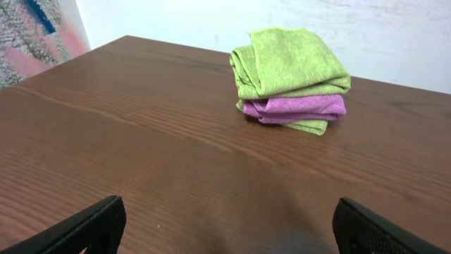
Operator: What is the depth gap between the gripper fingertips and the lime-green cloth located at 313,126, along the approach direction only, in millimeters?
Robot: 254 millimeters.
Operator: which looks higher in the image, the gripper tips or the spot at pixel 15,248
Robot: The gripper tips.
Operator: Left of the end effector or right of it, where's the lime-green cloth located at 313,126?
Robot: Right.
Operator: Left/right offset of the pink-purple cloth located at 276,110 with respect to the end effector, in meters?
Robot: Right 0.070 meters.
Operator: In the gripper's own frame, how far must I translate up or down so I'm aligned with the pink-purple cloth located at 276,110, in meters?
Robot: Down 0.048 meters.
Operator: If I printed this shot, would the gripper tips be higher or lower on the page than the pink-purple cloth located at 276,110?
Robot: Lower.
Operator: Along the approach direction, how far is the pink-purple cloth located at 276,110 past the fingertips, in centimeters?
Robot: 23.0 centimeters.
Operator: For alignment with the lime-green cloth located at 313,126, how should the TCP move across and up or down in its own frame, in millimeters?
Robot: Right 137 millimeters and down 85 millimeters.
